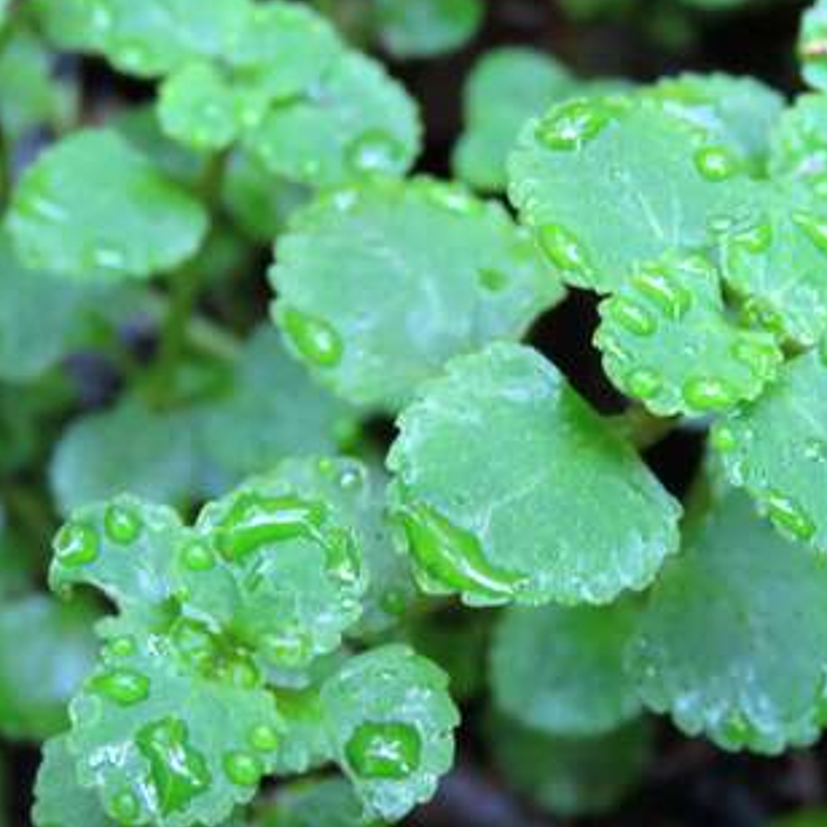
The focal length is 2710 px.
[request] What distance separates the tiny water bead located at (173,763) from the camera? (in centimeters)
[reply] About 11 centimeters.
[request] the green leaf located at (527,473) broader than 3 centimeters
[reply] Nope.
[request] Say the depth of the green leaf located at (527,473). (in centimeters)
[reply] About 11 centimeters.
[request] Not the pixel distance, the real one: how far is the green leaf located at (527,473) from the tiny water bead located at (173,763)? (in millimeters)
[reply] About 19 millimeters.
